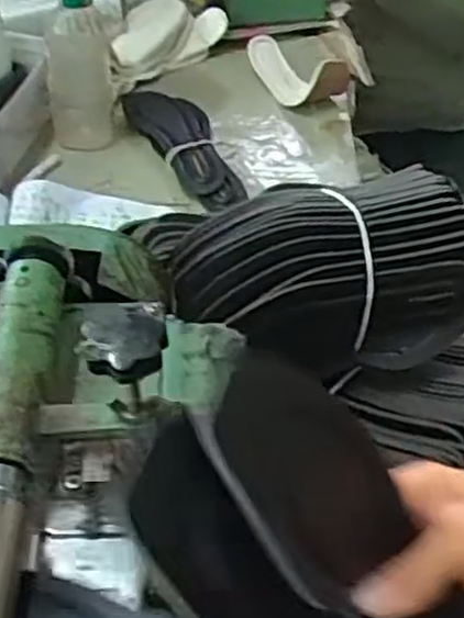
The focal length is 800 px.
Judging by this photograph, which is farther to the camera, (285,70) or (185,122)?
(285,70)

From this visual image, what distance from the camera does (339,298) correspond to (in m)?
0.594

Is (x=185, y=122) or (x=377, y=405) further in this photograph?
(x=185, y=122)

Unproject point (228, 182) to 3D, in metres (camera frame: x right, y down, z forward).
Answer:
(-0.005, -0.155, 0.977)

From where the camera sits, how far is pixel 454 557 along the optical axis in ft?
1.099

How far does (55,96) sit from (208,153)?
0.664 ft

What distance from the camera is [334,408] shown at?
32.6cm

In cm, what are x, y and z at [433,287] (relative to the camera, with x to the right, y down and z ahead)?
(15.6, -1.7, 61.4)

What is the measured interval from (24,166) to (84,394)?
0.643 metres

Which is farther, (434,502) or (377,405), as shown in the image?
(377,405)

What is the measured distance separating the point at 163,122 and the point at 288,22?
0.352m

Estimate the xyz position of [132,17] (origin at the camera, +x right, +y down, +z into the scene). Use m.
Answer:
(-0.147, -0.431, 1.173)

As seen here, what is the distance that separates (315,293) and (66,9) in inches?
20.74

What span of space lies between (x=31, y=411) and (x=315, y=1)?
1048mm

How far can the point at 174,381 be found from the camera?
0.479 m

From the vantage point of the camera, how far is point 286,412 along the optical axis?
0.310 m

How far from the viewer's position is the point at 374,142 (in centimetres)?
218.3

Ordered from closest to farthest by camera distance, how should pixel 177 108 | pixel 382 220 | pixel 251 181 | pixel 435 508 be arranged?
pixel 435 508, pixel 382 220, pixel 251 181, pixel 177 108

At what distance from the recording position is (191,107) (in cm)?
110.9

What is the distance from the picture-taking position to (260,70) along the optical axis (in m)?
1.175

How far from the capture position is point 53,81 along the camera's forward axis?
0.990m

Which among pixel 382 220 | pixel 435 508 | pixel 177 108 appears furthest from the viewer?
pixel 177 108

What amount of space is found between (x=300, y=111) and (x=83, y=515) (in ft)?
2.630
